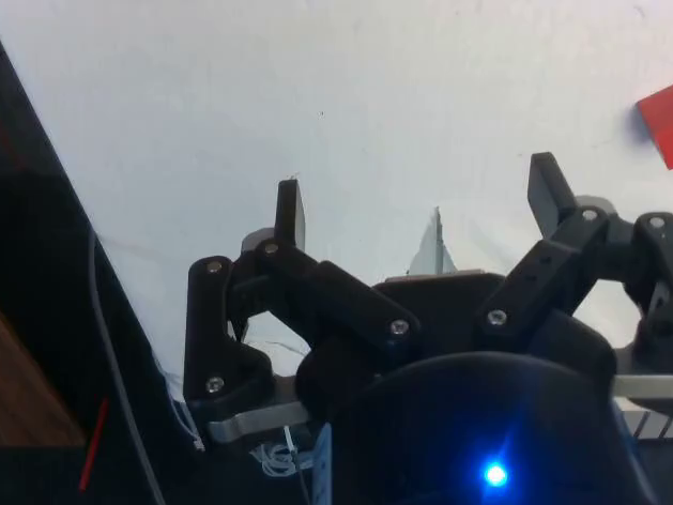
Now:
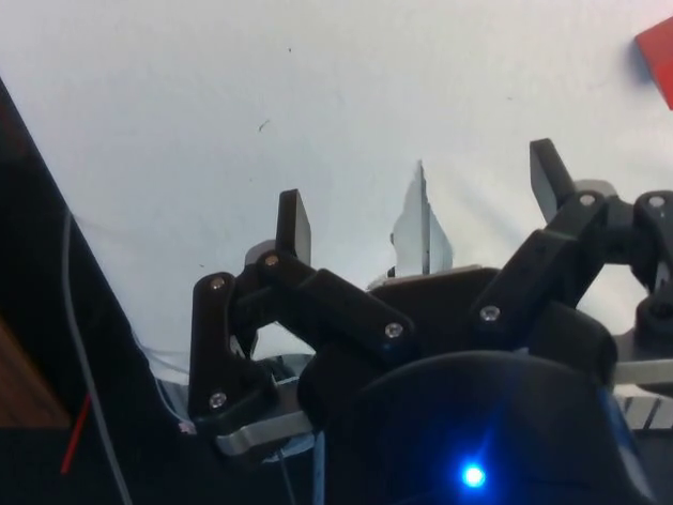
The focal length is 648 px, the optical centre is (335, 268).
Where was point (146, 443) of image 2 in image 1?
[160, 459]
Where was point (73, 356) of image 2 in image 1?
[85, 375]
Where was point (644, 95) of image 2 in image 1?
[644, 153]
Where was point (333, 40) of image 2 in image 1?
[361, 104]
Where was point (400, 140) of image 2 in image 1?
[419, 189]
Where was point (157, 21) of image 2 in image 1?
[199, 88]
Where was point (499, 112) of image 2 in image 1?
[511, 166]
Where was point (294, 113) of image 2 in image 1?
[322, 167]
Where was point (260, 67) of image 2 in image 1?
[293, 128]
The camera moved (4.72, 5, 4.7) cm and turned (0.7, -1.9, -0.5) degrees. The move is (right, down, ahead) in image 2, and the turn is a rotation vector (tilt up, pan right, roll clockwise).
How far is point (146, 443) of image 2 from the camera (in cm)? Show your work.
Same point in image 1: (160, 459)
Lens distortion: small
Corrected for the turn = (160, 459) rotated by (-0.7, 1.9, 0.5) degrees = (181, 465)
Parallax in x = 181 - 146 = 35 px
Pixels from centre = 181 - 335 = -154 px
Depth = (focal length × move right - pixels from centre × move ahead) / parallax = (648 × 4.72 - (-154) × 4.7) / 35 = (3058.56 - (-723.8)) / 35 = 3782.36 / 35 = 108.1 cm
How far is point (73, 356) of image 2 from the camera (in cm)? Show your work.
Same point in image 1: (85, 375)
Lens distortion: small
Corrected for the turn = (85, 375) rotated by (-0.7, 1.9, 0.5) degrees = (108, 380)
Parallax in x = 108 - 73 = 35 px
Pixels from centre = 108 - 335 = -227 px
Depth = (focal length × move right - pixels from centre × move ahead) / parallax = (648 × 4.72 - (-227) × 4.7) / 35 = (3058.56 - (-1066.9)) / 35 = 4125.46 / 35 = 117.9 cm
